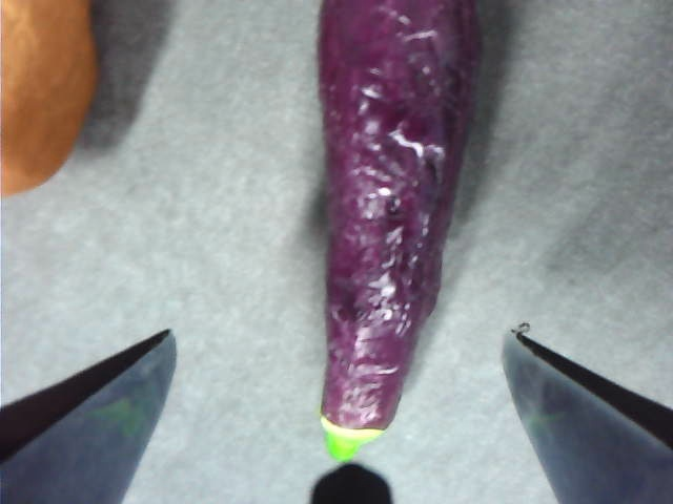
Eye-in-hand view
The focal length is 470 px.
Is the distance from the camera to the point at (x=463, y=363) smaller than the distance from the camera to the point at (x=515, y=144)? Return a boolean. False
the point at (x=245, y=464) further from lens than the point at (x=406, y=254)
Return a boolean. True
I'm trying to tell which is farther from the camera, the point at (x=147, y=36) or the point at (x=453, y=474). point at (x=453, y=474)
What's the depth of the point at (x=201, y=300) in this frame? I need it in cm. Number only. 18.6
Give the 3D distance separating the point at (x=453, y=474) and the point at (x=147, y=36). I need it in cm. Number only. 20.0
